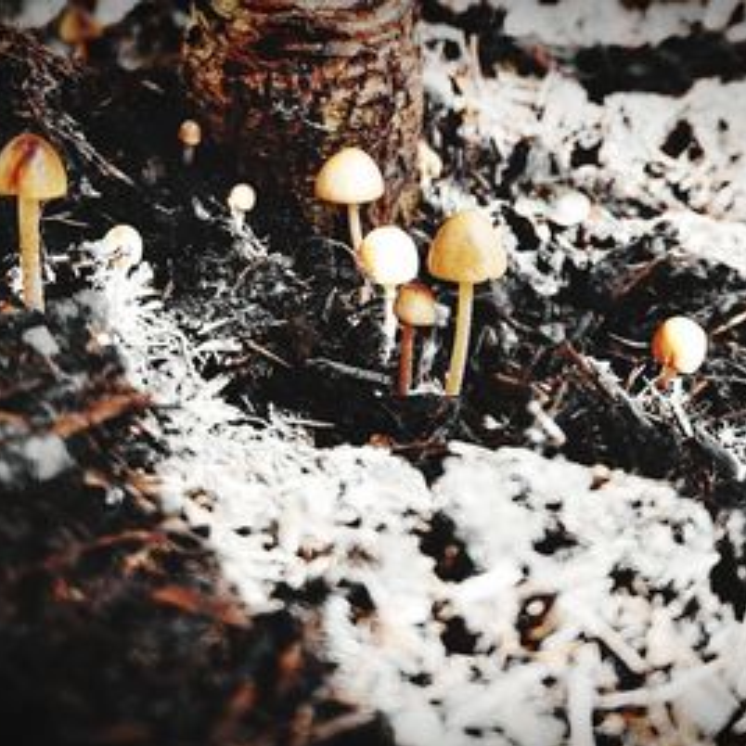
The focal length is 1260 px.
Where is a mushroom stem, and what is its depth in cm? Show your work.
Pixel: (460, 340)
Endpoints: (455, 396), (466, 282)
Size in the image = √((466 − 455)² + (396 − 282)²) = 115 px
Real size ≈ 3.0 cm
Distance from the camera = focal length × real size / size in the image = 1260 × 3.0 / 115 = 32.9 cm
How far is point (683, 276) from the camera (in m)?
0.359
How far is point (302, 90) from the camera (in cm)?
33.0
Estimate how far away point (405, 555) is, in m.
0.288
